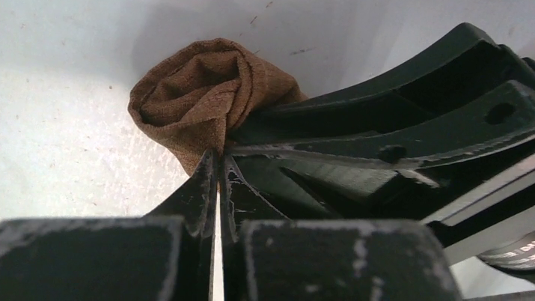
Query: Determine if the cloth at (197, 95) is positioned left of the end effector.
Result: yes
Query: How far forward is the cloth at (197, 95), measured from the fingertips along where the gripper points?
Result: 22 mm
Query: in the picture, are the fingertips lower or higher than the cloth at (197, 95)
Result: lower
